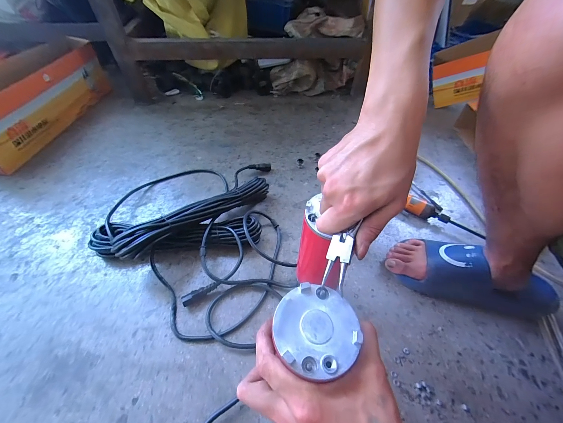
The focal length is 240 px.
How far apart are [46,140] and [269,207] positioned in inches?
30.44

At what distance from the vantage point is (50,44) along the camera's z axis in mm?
1011

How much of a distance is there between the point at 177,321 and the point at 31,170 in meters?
0.694

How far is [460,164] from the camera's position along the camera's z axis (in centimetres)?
76.5

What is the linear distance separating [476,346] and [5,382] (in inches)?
30.11

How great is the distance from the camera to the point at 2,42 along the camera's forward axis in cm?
102.4

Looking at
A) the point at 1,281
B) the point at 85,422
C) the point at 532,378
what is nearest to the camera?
the point at 85,422

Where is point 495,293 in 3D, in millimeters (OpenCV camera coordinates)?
(400, 152, 448)

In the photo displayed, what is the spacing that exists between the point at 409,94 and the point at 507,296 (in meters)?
0.472

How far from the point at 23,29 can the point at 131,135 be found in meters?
0.742

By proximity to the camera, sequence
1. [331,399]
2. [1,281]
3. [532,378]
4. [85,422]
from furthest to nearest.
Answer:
[1,281] > [532,378] > [85,422] > [331,399]

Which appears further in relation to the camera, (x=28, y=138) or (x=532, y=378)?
(x=28, y=138)

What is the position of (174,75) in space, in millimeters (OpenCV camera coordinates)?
(-449, -573, 1006)

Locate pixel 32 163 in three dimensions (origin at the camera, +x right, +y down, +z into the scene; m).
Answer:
(-0.766, -0.147, 0.737)

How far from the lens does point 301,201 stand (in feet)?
2.078

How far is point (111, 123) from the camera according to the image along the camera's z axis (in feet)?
2.957

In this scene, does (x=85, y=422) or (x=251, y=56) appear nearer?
(x=85, y=422)

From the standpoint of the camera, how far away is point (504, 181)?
0.915 feet

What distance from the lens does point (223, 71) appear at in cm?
100.0

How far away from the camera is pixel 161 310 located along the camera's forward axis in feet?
1.446

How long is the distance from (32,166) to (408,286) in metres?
1.082

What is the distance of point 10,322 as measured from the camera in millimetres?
422

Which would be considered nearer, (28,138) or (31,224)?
(31,224)
